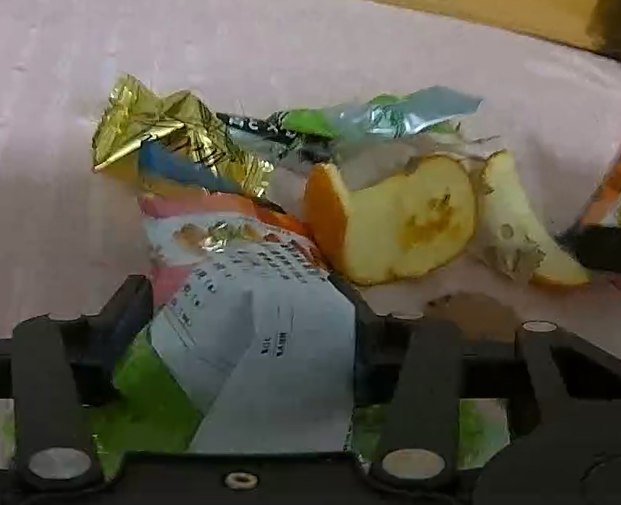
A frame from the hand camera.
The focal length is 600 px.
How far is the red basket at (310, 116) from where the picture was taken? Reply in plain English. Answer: I can't find the red basket in this picture.
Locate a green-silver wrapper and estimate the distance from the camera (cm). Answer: (366, 118), 25 cm
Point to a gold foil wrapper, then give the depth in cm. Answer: (176, 138), 21 cm
